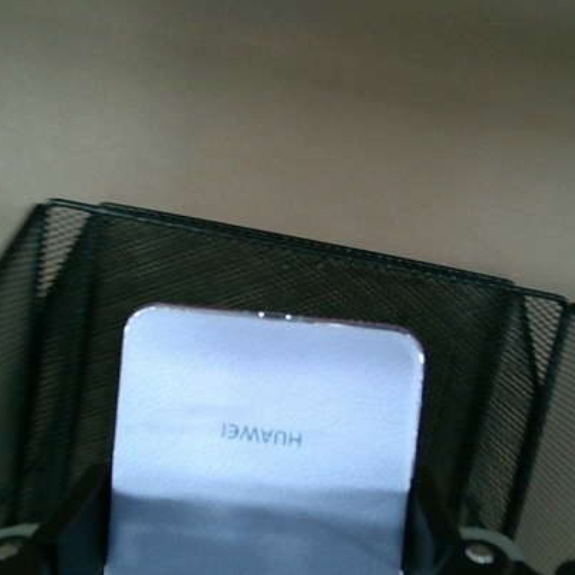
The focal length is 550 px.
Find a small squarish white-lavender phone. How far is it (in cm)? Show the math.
Location: (267, 474)
Opposite edges: (113, 463), (410, 486)
Size in the image = √((410 - 113)² + (486 - 463)²) = 298 px
True size ≈ 7.7 cm
Distance from the camera = focal length × true size / size in the image = 550 × 7.7 / 298 = 14.2 cm
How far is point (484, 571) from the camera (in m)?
0.10
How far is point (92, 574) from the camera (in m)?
0.13
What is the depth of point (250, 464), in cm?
14.0
